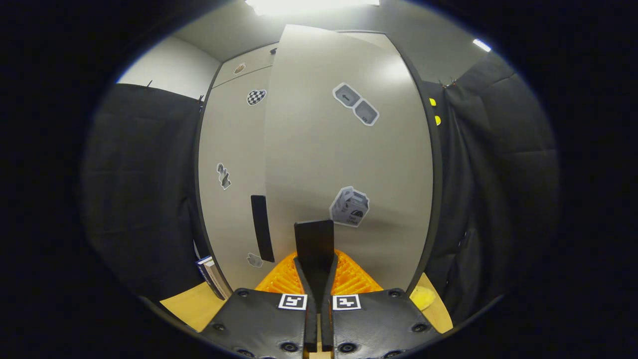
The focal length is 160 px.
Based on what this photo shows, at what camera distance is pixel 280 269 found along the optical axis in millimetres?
100

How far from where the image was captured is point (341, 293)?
0.072 metres

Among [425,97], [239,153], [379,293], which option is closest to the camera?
[379,293]

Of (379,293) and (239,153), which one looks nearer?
(379,293)

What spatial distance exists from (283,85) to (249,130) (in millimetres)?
74

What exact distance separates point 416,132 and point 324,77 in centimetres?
11.9

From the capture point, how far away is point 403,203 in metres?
0.140

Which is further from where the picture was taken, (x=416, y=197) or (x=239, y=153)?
(x=239, y=153)

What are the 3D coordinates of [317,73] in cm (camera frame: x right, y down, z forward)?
(-0.2, -14.3, 14.1)

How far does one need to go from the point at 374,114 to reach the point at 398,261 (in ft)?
0.594

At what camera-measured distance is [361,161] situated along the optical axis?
0.144 meters

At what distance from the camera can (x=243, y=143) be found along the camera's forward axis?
0.562 ft

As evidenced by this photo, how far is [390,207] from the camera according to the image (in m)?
0.143

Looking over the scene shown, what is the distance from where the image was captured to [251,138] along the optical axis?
0.168m

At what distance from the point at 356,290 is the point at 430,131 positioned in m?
0.170

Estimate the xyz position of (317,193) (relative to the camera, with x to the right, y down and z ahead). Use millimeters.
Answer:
(-2, 11, 155)

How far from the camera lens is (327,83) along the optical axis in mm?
141

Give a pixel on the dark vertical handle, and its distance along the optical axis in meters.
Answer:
[314,244], 0.124 meters
